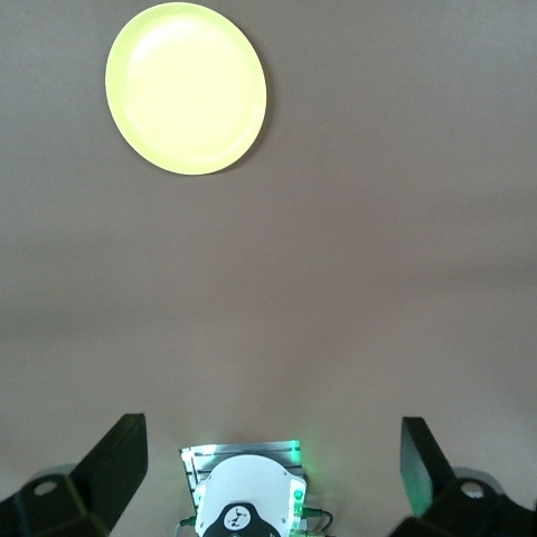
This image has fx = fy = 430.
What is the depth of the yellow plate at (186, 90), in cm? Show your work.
Real size ≈ 18.5 cm
Edges: (106, 88), (265, 88)
Size in the image = 265 − 106 = 159 px
Distance = focal length × real size ÷ size in the image = 430 × 18.5 ÷ 159 = 50.0 cm
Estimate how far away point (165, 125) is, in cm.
52.6
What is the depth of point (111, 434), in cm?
13.2
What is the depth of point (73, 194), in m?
0.558
